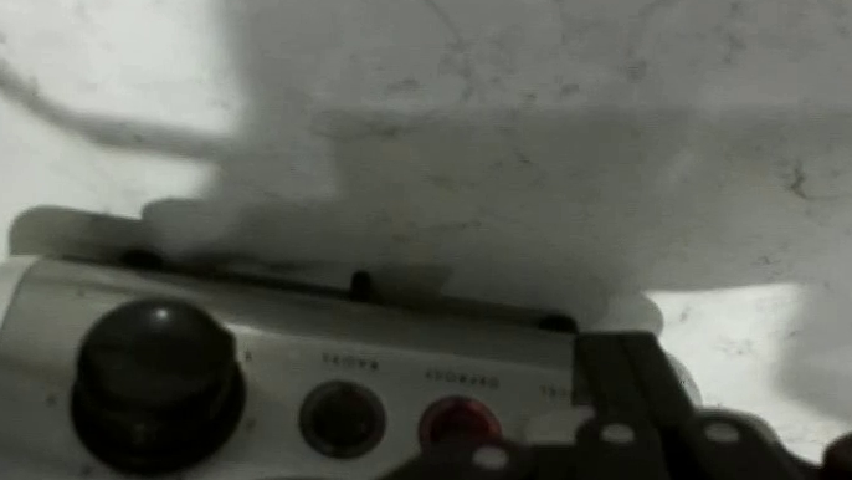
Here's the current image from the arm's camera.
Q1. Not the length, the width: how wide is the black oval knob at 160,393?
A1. 0.028 m

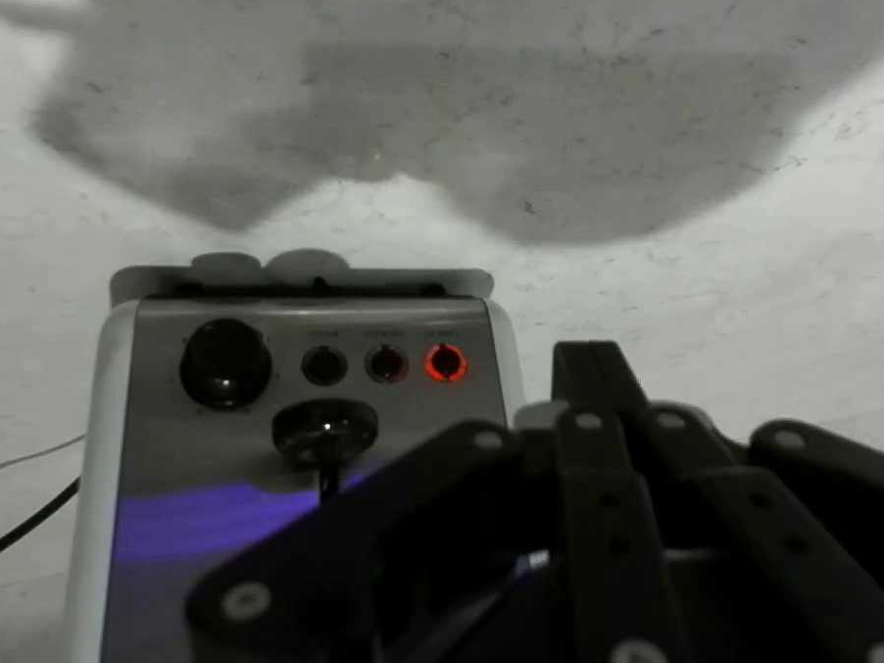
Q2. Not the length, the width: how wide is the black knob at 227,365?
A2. 0.029 m

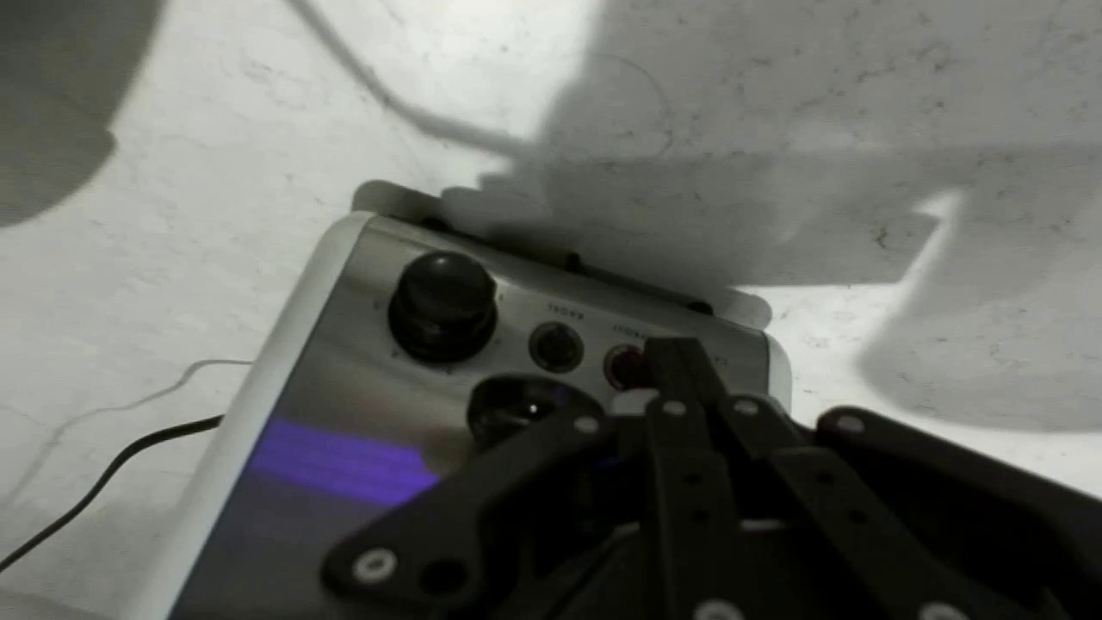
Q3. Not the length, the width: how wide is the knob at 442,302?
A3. 0.028 m

